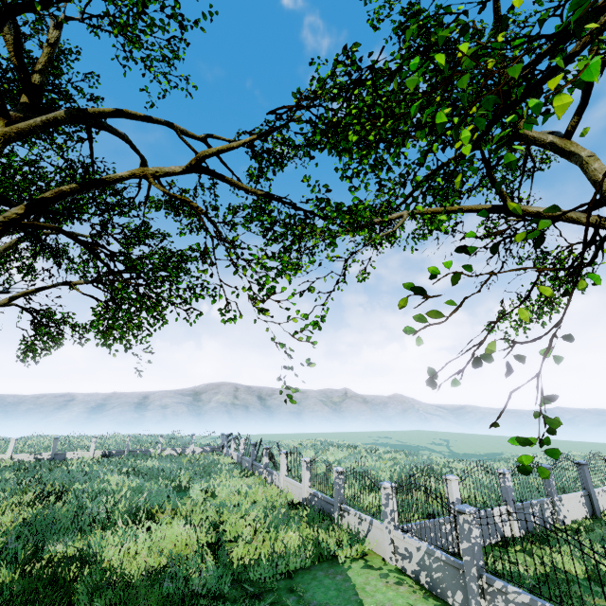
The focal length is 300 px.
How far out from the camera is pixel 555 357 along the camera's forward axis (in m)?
3.51

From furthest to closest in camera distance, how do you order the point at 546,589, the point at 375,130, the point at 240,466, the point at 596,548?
the point at 240,466
the point at 596,548
the point at 546,589
the point at 375,130

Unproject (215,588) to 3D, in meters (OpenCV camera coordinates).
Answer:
(-2.43, 7.93, 8.41)

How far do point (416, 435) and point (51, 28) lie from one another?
7975 cm

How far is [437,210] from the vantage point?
666 inches

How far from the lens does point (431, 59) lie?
2.55m

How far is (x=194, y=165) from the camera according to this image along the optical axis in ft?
30.0

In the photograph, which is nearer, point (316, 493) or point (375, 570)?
point (375, 570)

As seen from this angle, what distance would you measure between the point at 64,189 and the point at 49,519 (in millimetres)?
12098

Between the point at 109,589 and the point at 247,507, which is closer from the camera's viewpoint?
the point at 109,589

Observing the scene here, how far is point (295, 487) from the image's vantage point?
16.7 meters

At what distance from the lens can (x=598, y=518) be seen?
48.1 ft

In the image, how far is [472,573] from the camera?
749 centimetres

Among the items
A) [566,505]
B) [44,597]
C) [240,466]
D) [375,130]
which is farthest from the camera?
[240,466]

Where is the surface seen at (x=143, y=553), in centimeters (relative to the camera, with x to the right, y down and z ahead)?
(-525, 823, 996)

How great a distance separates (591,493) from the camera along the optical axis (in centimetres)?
1519

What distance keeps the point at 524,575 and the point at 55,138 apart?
26068mm

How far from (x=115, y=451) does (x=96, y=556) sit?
24.9m

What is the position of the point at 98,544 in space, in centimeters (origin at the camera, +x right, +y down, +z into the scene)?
(-693, 822, 1030)

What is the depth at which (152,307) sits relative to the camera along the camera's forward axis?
13445mm

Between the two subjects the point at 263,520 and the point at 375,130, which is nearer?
the point at 375,130

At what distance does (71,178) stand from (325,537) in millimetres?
19146

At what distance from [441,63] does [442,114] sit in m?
0.37
